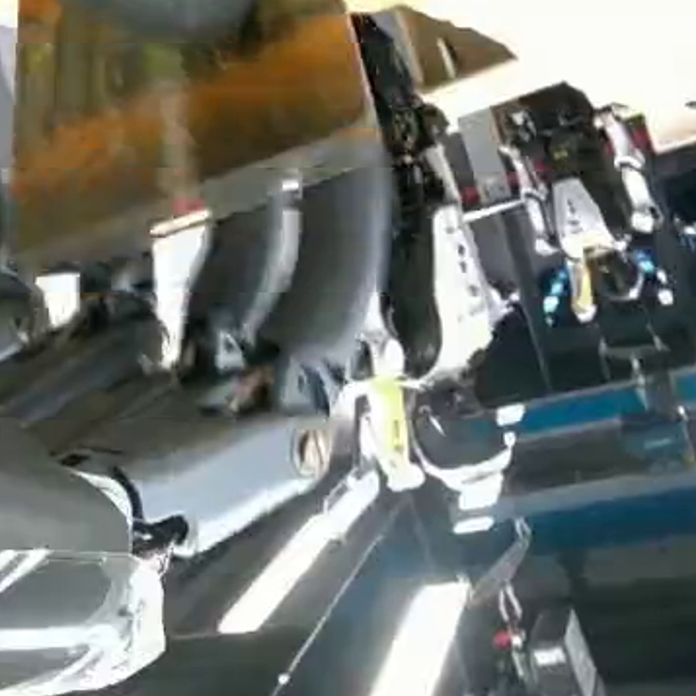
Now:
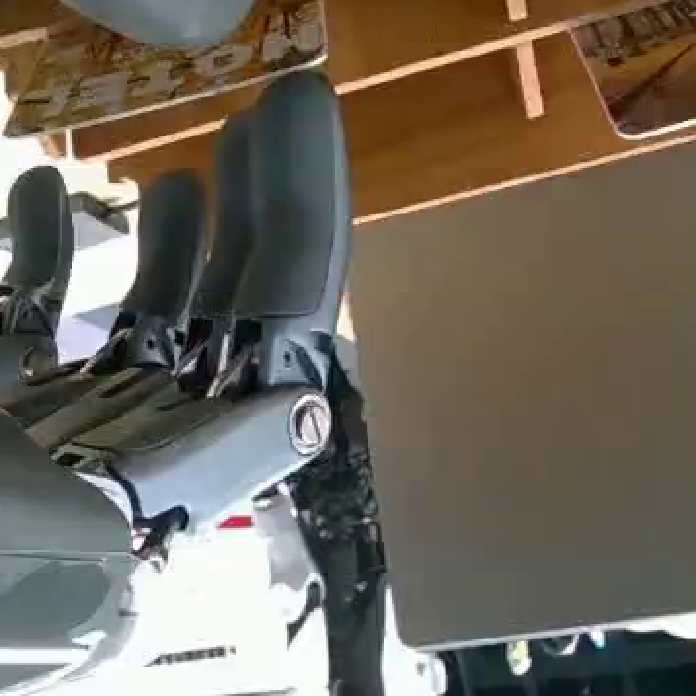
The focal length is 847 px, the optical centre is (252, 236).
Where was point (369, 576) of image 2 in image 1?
[413, 209]
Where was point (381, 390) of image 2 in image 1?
out of view
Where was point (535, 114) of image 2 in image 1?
out of view
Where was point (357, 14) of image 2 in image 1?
out of view
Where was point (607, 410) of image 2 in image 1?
out of view
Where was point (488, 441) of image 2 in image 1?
out of view
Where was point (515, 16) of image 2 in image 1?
out of view
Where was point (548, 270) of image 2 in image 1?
out of view
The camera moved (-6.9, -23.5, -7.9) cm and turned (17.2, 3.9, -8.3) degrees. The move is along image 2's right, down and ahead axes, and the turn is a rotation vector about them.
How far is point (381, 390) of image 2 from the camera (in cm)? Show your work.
Same point in image 1: out of view, so can't triangulate
Depth ≈ 32.0 cm
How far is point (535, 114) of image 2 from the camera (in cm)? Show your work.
Same point in image 1: out of view, so can't triangulate
Depth ≈ 18.4 cm
